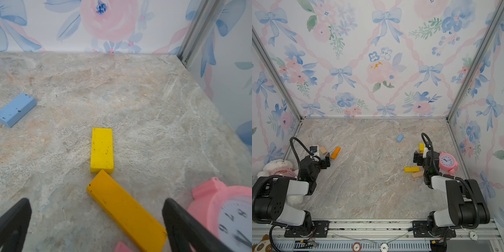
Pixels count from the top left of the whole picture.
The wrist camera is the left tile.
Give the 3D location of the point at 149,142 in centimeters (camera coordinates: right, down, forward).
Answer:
(3.5, 2.5, 24.0)

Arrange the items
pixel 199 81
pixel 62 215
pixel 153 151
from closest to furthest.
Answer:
pixel 62 215 → pixel 153 151 → pixel 199 81

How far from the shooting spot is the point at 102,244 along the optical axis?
0.487ft

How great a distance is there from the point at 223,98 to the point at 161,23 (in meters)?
0.229

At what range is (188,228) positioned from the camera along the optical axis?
77 millimetres

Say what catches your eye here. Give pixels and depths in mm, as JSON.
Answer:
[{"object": "dark yellow block", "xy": [125, 214], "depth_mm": 157}]

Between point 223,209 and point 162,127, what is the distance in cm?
12.9

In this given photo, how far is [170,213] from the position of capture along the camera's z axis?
94mm

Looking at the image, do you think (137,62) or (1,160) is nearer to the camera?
(1,160)

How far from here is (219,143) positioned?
0.890ft

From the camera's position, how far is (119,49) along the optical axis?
0.414 m

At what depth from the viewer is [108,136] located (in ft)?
0.694

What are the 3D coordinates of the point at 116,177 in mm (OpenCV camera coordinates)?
(-15, 65, 194)

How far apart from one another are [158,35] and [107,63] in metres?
0.167

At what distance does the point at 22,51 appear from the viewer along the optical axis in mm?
346

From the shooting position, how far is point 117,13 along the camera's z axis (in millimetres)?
351

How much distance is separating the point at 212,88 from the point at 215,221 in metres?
0.303

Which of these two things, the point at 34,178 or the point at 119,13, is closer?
the point at 34,178
